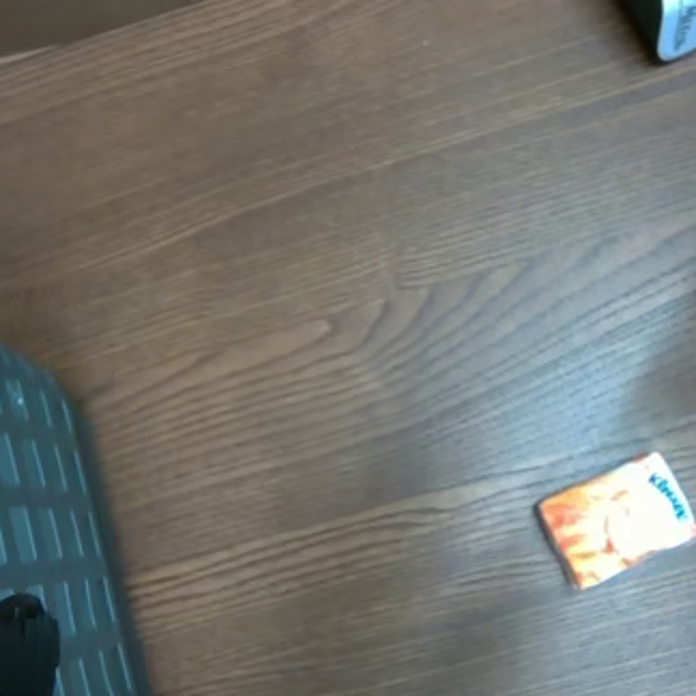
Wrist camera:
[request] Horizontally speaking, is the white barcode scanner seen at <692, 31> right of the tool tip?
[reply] Yep
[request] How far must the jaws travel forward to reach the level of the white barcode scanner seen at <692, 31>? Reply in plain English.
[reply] Approximately 16 inches.
